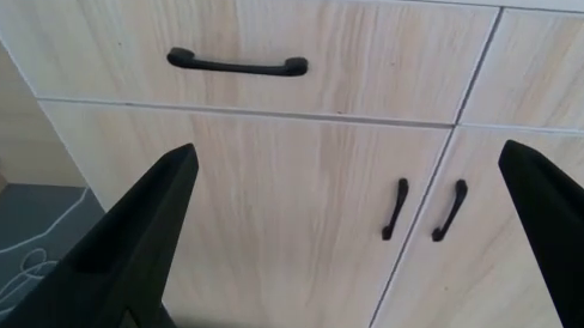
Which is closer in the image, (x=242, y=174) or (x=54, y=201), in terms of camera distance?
(x=242, y=174)

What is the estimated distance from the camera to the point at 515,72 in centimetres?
37.7

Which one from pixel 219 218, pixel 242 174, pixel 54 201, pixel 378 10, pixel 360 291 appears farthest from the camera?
pixel 54 201

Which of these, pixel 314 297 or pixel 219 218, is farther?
pixel 314 297

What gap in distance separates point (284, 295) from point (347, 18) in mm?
656

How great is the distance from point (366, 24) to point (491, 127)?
0.201m

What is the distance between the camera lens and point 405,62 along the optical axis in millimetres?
377

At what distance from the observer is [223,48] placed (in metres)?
0.379

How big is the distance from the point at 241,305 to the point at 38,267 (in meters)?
0.684

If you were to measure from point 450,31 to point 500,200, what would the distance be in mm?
305

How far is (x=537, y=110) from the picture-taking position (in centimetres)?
41.5

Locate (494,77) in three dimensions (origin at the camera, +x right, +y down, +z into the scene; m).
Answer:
(0.204, -0.087, 0.383)

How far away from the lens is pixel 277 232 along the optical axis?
0.654 metres

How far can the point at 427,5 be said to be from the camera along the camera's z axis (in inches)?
13.02

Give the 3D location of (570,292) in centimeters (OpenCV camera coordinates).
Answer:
(6.4, 3.0, 8.5)

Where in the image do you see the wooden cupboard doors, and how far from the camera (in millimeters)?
[299, 219], 617 millimeters

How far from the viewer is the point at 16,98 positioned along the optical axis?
111.0cm

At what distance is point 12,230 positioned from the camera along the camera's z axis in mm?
1280
